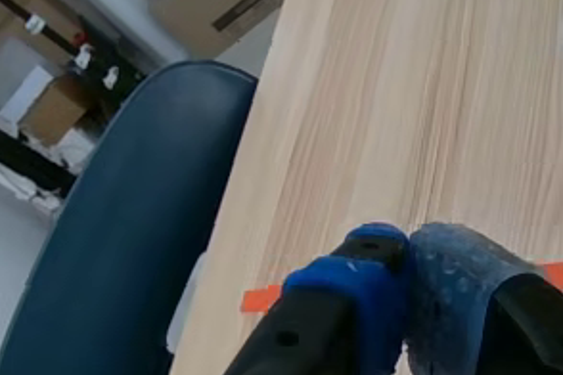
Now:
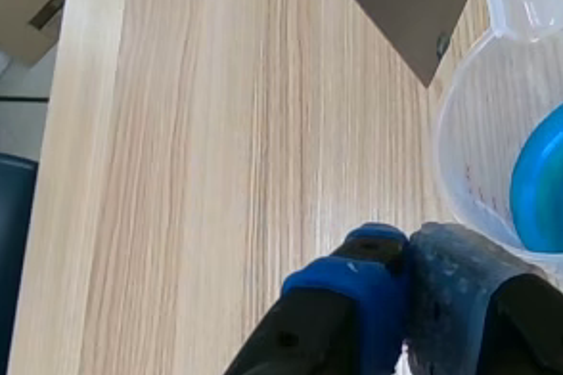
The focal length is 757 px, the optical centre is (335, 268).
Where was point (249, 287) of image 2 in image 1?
[415, 157]
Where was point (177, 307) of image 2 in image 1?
[358, 166]
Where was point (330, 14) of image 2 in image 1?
out of view
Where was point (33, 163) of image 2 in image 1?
[255, 77]
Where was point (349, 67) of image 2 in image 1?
[510, 13]
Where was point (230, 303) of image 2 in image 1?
[400, 162]
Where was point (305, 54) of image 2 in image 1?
[478, 4]
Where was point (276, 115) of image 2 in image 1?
[451, 44]
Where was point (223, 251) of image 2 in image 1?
[398, 130]
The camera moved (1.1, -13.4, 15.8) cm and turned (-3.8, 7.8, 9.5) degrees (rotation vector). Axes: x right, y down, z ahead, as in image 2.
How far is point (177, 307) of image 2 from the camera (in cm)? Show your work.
Same point in image 1: (358, 166)
Lens distortion: small
With the camera's turn undone = (358, 166) rotated by (3.8, -7.8, -9.5) degrees = (233, 120)
Parallax in y = 120 - 307 = -187 px
Pixels from centre = 120 - 268 = -148 px
Depth = (focal length * move down - pixels from centre * move ahead) / parallax = (757 * (-13.4) - (-148) * 15.8) / (-187) = (-10143.8 - (-2338.4)) / (-187) = -7805.4 / (-187) = 41.7 cm
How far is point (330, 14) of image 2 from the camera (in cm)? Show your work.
Same point in image 1: out of view, so can't triangulate
Depth by eye ~ 42.3 cm
